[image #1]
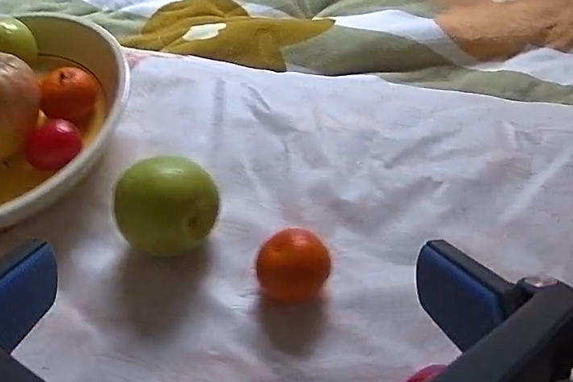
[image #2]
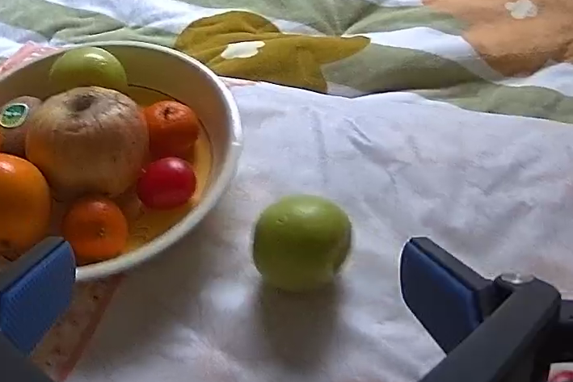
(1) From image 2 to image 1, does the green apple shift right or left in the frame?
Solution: left
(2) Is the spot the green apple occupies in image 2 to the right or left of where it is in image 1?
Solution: right
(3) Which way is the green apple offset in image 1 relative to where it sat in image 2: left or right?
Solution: left
